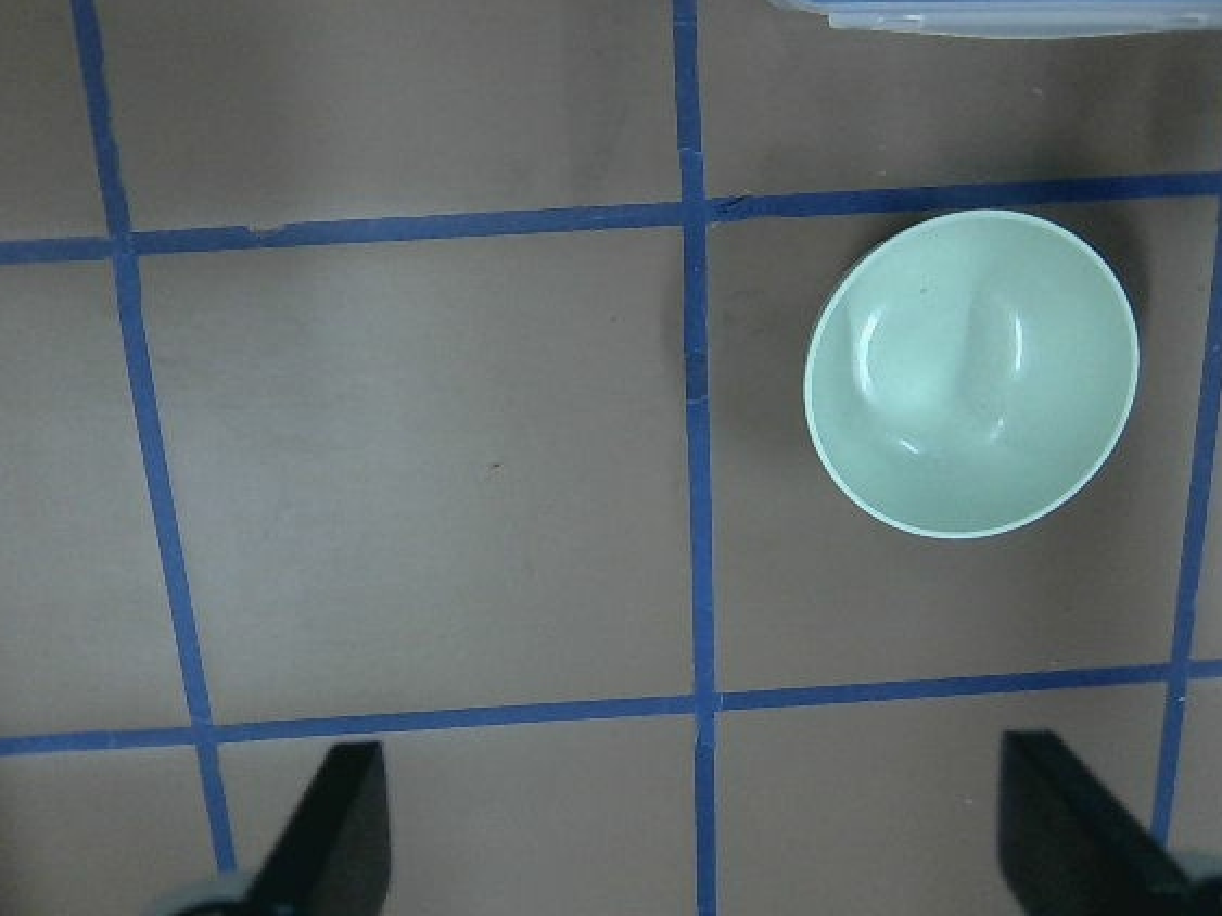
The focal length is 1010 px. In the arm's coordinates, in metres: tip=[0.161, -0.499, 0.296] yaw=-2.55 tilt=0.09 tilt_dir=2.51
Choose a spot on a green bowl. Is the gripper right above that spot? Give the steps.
Green bowl: pixel (971, 363)
Spot straight below the gripper: (619, 394)
Error right in the image ≈ 0.158 m
Error up in the image ≈ 0.009 m
Image right, in the arm's axes = (cos(yaw), sin(yaw)) = (cos(-2.55), sin(-2.55)) = (-0.830, -0.558)
Image up, in the arm's axes = (-sin(yaw), cos(yaw)) = (0.558, -0.830)
Move = error right × image right + error up × image up = 0.158 × (-0.830, -0.558) + 0.009 × (0.558, -0.830) = (-0.126, -0.096) m
Goal = tip + move = (0.161, -0.499) + (-0.126, -0.096) = (0.035, -0.595) m
Length of the move = √((-0.126)² + (-0.096)²) = 0.158 m
Lined up (within 0.02 m)? 0.158 ≥ 0.02, so no
